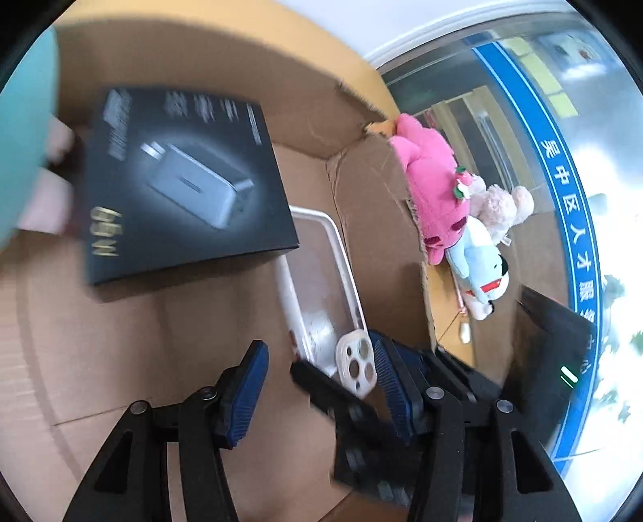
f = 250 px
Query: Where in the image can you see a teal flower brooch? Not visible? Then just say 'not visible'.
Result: not visible
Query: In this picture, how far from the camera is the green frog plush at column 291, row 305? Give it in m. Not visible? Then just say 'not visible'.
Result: not visible
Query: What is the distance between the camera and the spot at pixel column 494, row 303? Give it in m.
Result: 0.582
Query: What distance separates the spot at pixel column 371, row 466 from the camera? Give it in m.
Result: 0.079
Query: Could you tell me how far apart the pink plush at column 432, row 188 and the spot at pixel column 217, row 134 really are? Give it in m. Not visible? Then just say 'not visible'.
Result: 0.279
